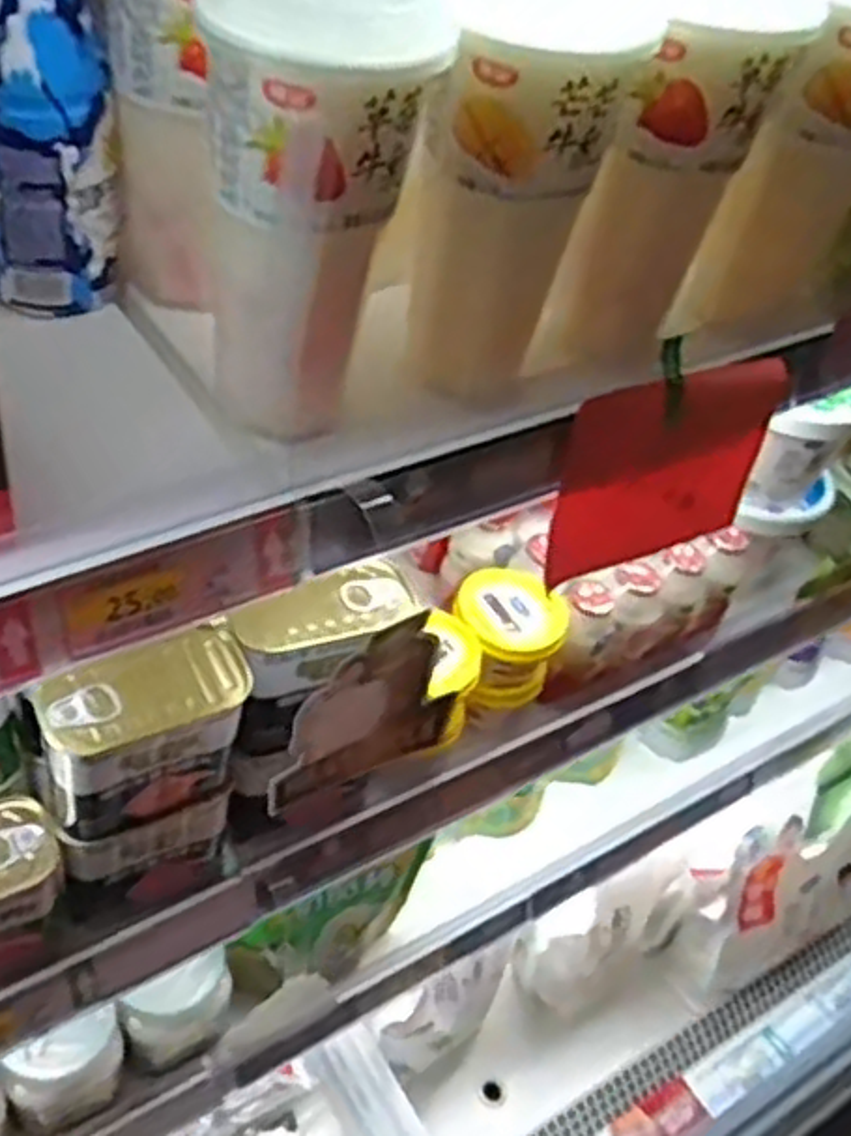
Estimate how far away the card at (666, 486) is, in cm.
54.2
